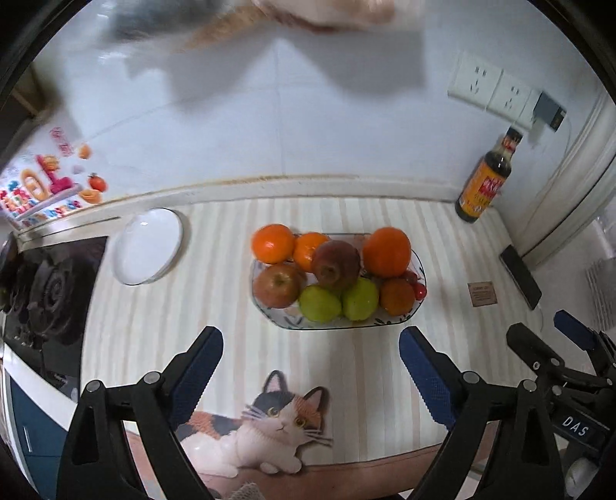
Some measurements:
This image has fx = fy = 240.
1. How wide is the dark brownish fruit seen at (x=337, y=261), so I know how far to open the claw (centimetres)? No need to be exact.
I'd estimate 6 cm.
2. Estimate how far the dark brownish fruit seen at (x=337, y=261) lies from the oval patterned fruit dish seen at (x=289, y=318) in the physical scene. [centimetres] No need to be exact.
Around 12 cm.
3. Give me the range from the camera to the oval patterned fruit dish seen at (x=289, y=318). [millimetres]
Roughly 338 mm.
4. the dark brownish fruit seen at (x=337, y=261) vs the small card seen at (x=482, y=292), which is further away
The small card is farther.
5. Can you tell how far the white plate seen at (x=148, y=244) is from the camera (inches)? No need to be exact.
I'd say 16 in.
